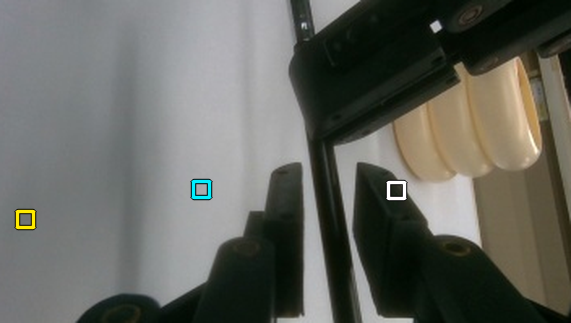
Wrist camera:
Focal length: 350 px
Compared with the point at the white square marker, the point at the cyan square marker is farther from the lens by 6 centimetres.
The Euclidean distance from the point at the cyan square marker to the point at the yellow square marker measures 6 centimetres.
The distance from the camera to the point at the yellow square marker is 10 centimetres.
